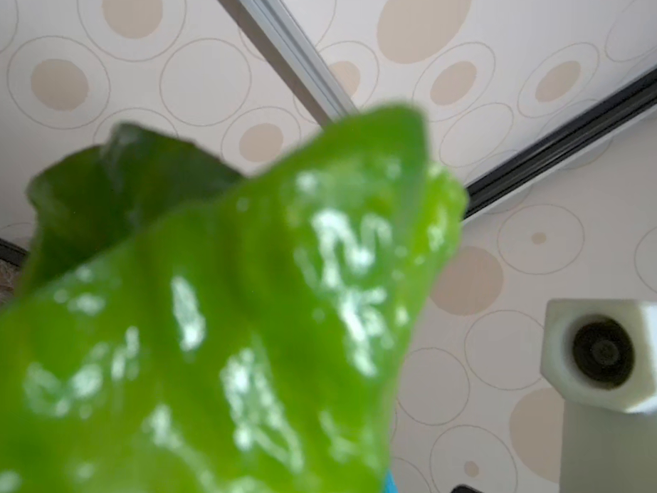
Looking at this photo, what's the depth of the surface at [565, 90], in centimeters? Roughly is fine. Approx. 74 cm
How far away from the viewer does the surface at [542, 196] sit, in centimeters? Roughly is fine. Approx. 80 cm
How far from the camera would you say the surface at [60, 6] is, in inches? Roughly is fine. Approx. 16 in
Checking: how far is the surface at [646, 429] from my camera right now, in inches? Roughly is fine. Approx. 7 in
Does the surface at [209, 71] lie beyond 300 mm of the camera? Yes
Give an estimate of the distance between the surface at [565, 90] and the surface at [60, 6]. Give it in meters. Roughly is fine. Approx. 0.65 m
